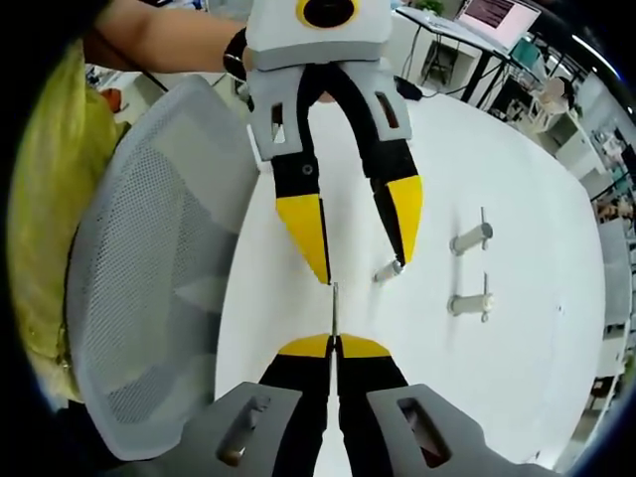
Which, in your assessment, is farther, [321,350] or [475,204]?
[475,204]

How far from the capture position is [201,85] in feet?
0.505

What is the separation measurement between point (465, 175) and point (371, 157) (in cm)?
27.8

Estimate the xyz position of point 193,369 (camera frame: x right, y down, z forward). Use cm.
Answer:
(-17.5, 16.4, 19.3)

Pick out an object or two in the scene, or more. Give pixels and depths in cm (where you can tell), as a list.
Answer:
- short silver metal pin [390, 269]: 17.6 cm
- thin wire cotter pin [335, 303]
- chair [150, 258]: 15.7 cm

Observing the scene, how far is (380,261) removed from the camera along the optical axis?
23.2 centimetres

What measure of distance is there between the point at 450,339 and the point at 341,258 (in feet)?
0.551

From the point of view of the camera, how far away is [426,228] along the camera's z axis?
0.809 ft

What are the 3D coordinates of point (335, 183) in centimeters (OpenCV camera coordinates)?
(0.8, -7.5, 26.2)

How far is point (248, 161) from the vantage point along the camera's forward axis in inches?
10.83

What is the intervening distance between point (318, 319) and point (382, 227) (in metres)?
0.128

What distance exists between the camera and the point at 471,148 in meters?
0.301

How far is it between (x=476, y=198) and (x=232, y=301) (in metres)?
0.370

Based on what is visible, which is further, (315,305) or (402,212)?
(315,305)

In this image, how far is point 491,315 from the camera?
0.210 m

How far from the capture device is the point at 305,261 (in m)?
0.230

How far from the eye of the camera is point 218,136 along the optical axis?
8.35 inches

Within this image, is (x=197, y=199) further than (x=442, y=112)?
No
